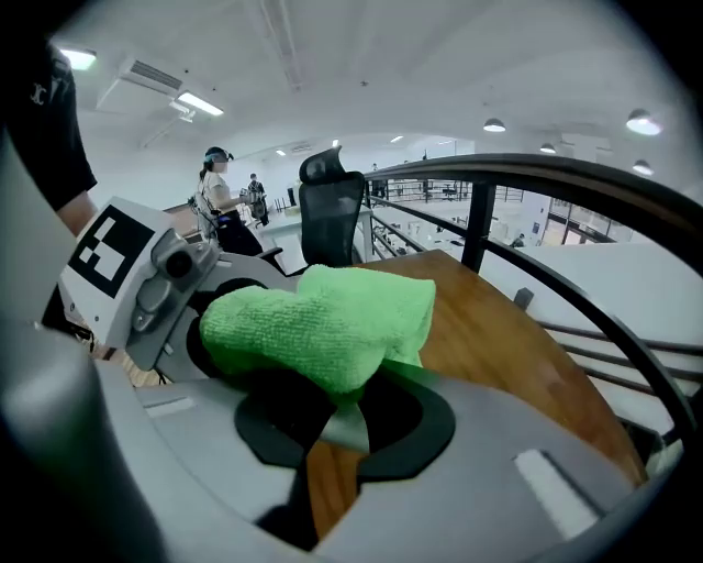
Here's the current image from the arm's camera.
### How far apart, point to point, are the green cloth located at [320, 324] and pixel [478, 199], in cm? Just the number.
52

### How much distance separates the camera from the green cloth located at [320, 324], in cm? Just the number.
7

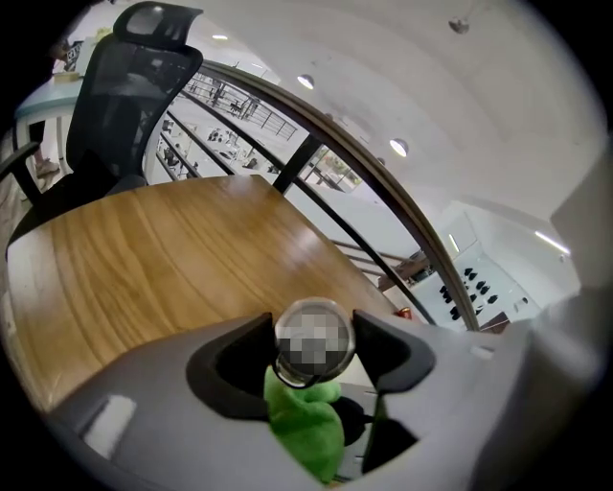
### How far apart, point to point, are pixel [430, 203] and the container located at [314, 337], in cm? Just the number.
403

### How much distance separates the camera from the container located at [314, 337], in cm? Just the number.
7

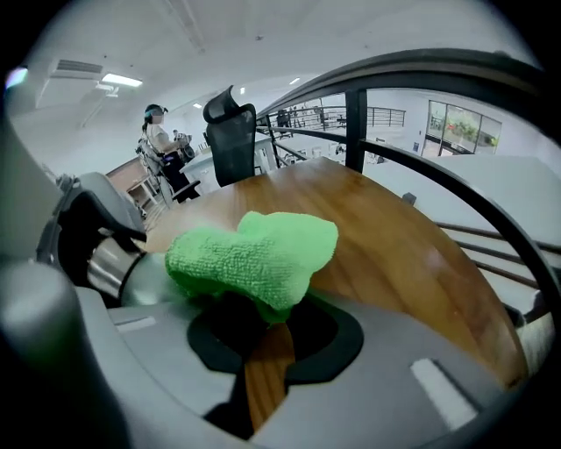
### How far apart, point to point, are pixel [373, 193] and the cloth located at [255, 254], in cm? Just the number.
27

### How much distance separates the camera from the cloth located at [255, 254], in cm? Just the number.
7

